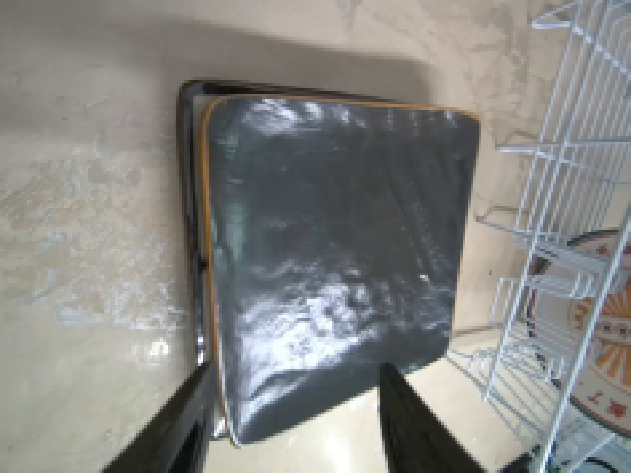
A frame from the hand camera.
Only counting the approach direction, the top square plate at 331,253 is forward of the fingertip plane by 8.4cm.
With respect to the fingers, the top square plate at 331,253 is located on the right.
